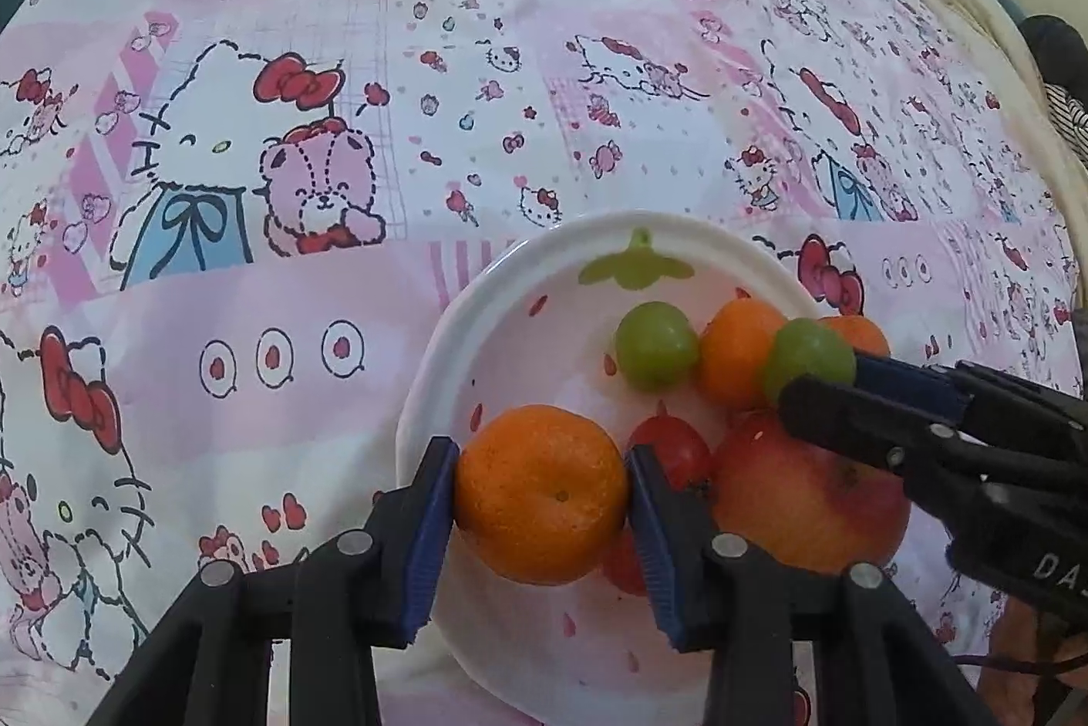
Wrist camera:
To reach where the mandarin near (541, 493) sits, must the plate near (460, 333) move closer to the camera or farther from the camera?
closer
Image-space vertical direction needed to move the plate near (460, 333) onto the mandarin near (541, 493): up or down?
down
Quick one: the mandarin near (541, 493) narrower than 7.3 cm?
yes
